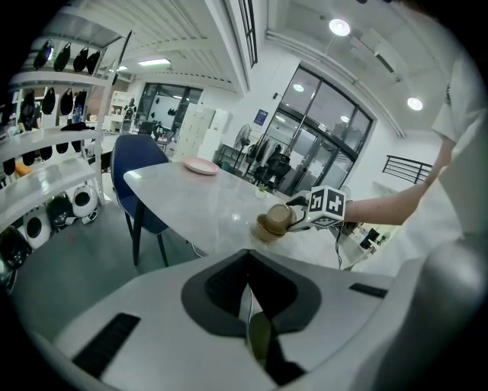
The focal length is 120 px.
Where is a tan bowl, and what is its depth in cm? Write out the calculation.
Pixel: (260, 231)
Edges: (256, 221), (276, 239)
Size in pixels = √((276 - 256)² + (239 - 221)²) = 27 px
Actual size ≈ 9.1 cm
Distance = focal length × actual size / size in pixels = 120 × 9.1 / 27 = 40.4 cm
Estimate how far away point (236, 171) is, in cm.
377.3
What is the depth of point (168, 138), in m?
3.226
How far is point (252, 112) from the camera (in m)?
3.119
